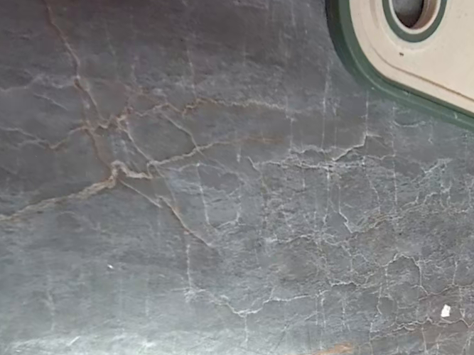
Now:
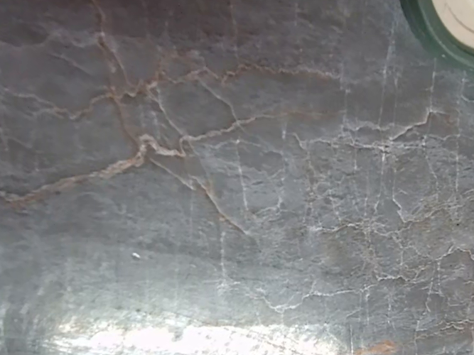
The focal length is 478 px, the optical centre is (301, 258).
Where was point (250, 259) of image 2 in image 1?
[213, 268]
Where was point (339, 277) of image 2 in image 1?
[295, 283]
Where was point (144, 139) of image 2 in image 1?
[116, 164]
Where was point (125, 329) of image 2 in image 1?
[102, 334]
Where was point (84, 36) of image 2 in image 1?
[62, 79]
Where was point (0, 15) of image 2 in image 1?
out of view
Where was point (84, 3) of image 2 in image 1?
[62, 52]
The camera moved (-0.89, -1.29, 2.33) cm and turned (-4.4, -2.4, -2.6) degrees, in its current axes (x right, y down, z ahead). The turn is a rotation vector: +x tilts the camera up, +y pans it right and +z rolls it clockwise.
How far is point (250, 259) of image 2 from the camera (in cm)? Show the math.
In image 1: (213, 268)
Lens distortion: small
Corrected for the turn = (213, 268) rotated by (4.4, 2.4, 2.6) degrees = (234, 228)
Disparity in y = 228 - 259 = -31 px
Pixels from centre = 228 - 258 = -30 px
Depth = (focal length * move down - pixels from centre * move ahead) / disparity = (478 * (-1.29) - (-30) * 2.33) / (-31) = (-616.62 - (-69.9)) / (-31) = -546.72 / (-31) = 17.6 cm
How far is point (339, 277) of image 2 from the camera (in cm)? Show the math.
In image 1: (295, 283)
Lens distortion: small
Corrected for the turn = (295, 283) rotated by (4.4, 2.4, 2.6) degrees = (315, 246)
Disparity in y = 246 - 277 = -31 px
Pixels from centre = 246 - 258 = -12 px
Depth = (focal length * move down - pixels from centre * move ahead) / disparity = (478 * (-1.29) - (-12) * 2.33) / (-31) = (-616.62 - (-27.96)) / (-31) = -588.66 / (-31) = 19.0 cm
